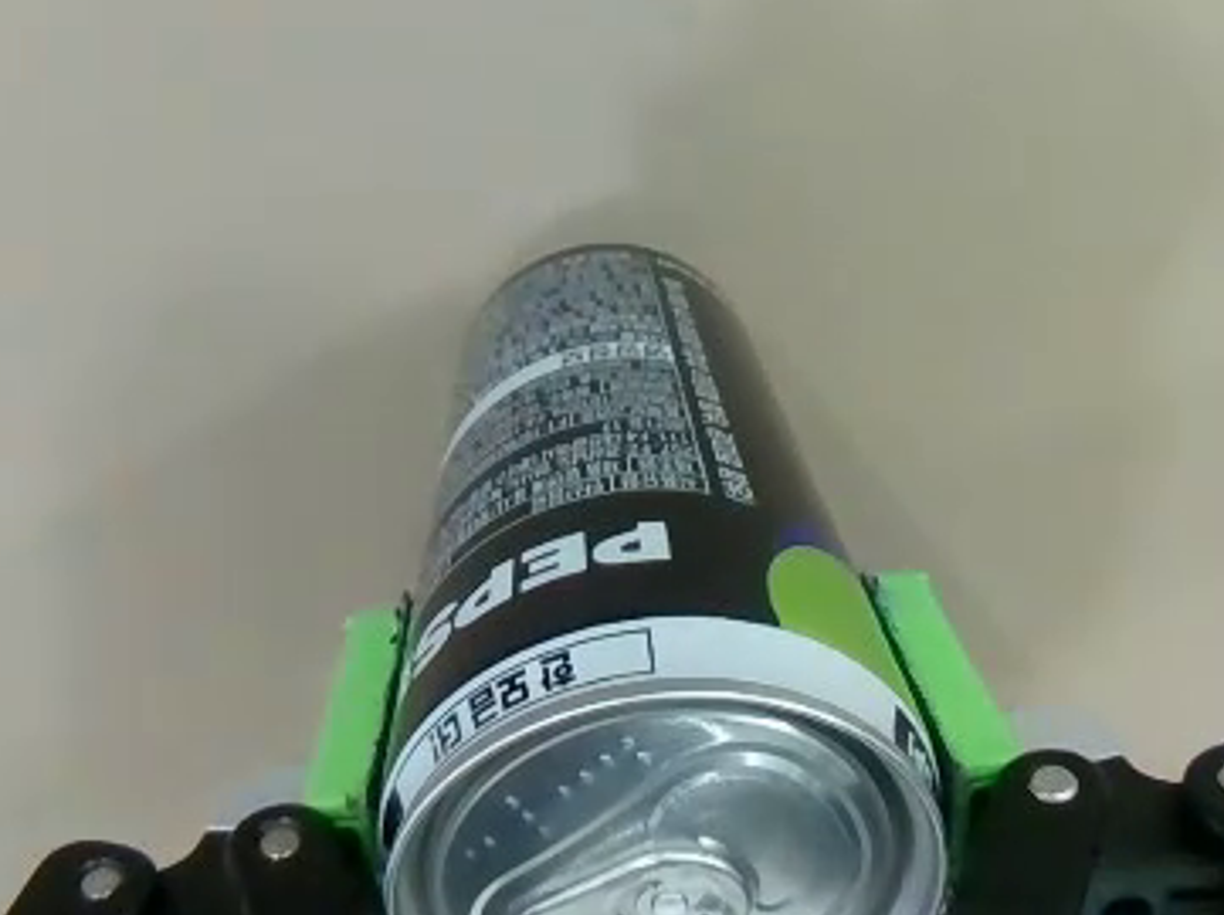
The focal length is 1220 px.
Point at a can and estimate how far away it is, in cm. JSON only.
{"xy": [662, 821], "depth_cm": 10.4}
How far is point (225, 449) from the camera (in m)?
0.26
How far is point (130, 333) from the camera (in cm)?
25.7
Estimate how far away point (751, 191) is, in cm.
24.5
